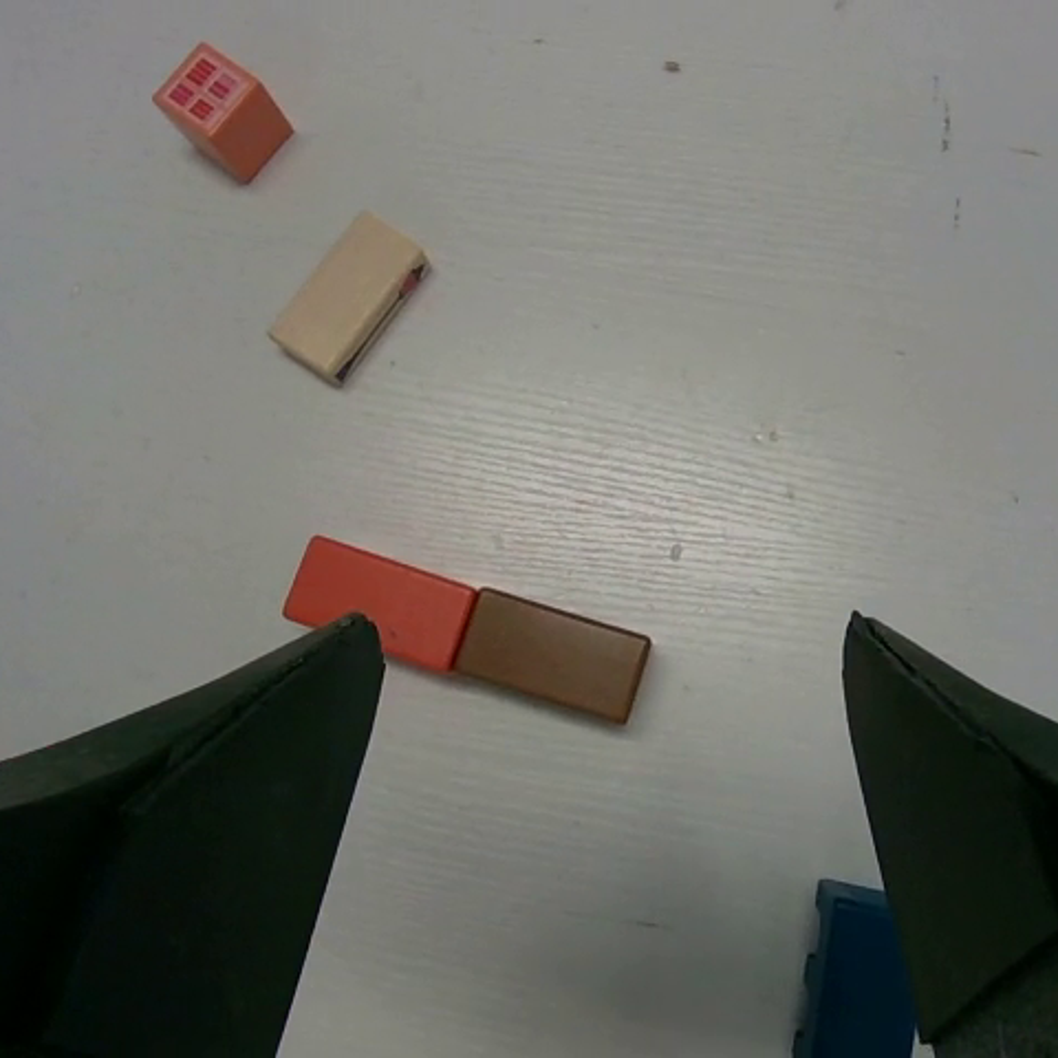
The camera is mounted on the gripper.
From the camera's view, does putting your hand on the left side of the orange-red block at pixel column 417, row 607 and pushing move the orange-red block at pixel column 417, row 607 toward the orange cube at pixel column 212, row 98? no
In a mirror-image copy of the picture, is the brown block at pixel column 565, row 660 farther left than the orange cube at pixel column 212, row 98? yes
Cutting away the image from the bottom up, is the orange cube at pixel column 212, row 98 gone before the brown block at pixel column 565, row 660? no
